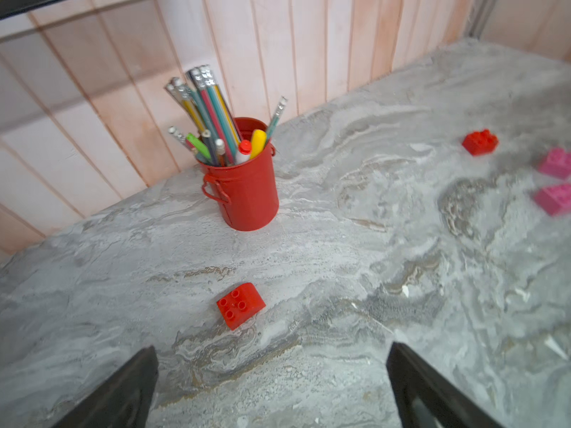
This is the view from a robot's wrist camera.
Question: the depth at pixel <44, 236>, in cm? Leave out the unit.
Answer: 38.0

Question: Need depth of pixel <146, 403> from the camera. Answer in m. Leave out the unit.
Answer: 0.082

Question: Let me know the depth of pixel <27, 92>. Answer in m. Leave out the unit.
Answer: 0.283

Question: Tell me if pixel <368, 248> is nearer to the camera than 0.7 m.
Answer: Yep

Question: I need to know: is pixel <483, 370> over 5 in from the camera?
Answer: Yep

